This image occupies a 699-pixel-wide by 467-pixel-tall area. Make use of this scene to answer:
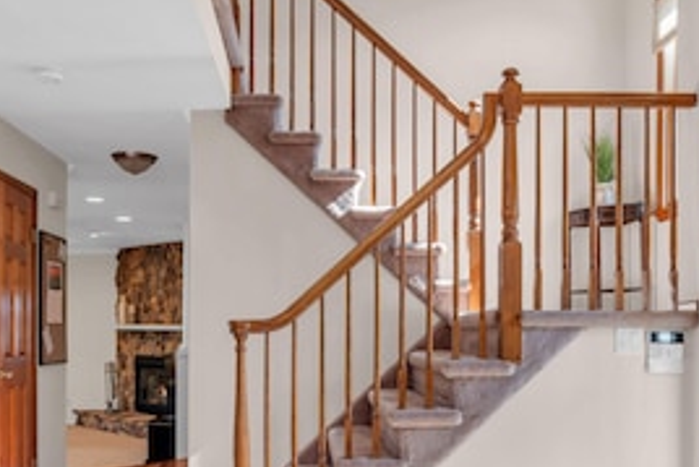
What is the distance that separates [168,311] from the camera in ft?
35.1

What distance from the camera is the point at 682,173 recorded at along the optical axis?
12.2ft

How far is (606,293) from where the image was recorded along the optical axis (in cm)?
459

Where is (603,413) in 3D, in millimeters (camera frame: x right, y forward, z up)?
(1068, 3482, -770)

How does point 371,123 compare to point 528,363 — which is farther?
point 371,123

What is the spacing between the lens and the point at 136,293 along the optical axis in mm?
10882

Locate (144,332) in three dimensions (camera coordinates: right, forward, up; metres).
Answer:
(-2.71, 10.71, -1.33)

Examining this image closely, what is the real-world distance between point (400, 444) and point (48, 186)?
331 centimetres

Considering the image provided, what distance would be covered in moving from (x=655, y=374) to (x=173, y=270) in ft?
26.7

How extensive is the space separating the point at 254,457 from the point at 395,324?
1.02 metres

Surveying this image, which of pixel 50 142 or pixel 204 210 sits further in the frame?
pixel 50 142

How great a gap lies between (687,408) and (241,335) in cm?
190

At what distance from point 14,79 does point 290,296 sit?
67.2 inches

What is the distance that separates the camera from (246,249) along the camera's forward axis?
441 centimetres

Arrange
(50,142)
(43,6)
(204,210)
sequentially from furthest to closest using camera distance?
1. (50,142)
2. (204,210)
3. (43,6)

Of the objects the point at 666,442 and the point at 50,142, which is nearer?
the point at 666,442

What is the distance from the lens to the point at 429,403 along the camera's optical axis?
11.4 ft

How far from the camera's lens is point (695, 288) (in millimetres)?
3529

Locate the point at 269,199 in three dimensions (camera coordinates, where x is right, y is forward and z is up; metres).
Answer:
(-0.43, 4.43, 0.16)

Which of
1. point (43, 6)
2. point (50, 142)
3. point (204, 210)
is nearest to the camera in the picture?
point (43, 6)

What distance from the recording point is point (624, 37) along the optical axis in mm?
5478

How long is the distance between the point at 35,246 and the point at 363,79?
2.36 m

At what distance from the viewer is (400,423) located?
134 inches
